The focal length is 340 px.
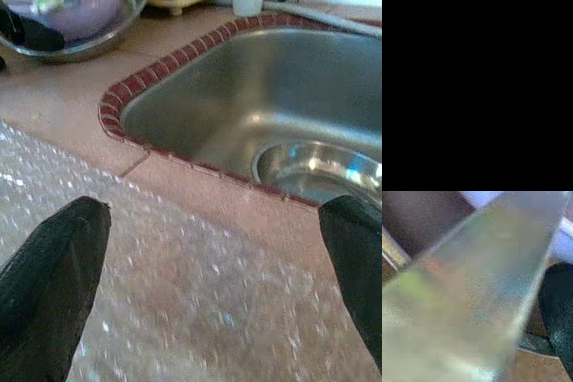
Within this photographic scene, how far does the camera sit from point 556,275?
0.323 feet

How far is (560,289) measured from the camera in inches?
3.71

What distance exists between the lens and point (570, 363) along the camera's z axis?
8.7 centimetres

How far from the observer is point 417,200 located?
0.116 metres

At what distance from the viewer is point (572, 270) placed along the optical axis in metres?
0.096

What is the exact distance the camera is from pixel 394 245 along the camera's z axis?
0.270 ft

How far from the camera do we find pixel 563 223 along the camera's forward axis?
3.12 inches

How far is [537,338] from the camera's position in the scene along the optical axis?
0.335ft
